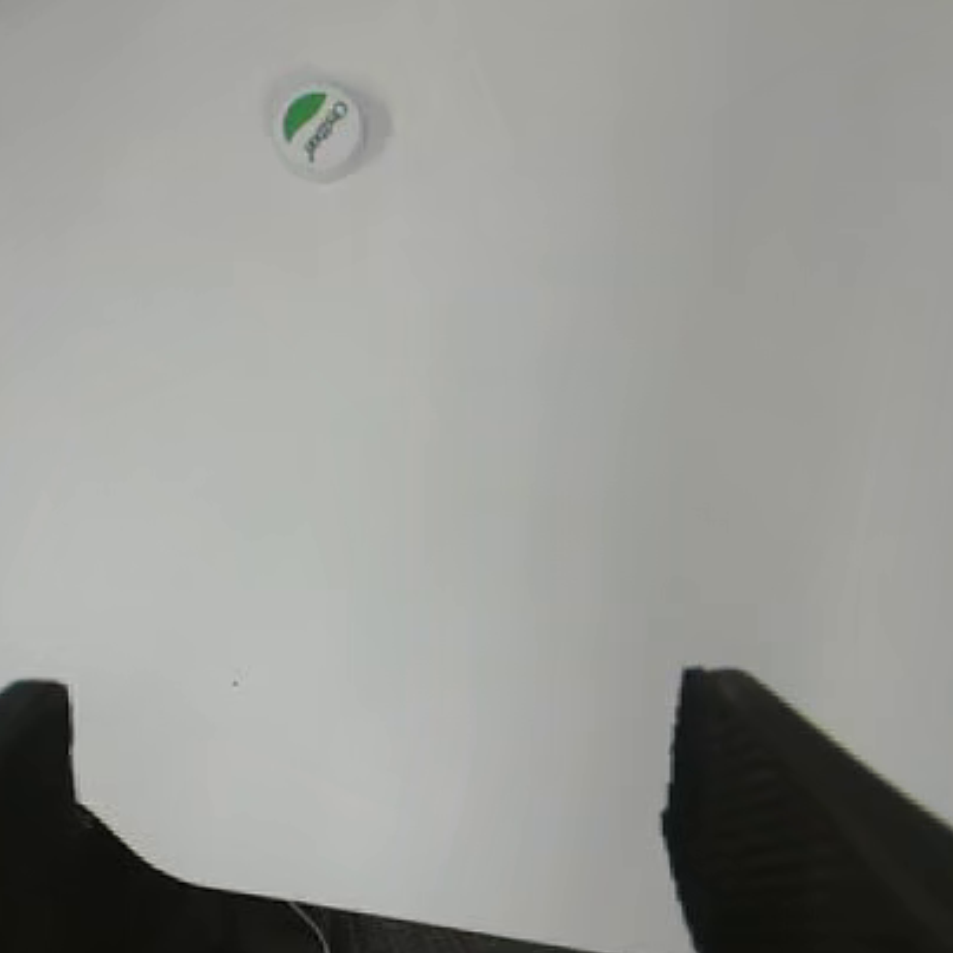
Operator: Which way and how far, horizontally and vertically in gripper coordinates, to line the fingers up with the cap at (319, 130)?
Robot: 1.3 cm left, 3.1 cm up
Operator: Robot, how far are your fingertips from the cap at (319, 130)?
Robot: 31.8 cm
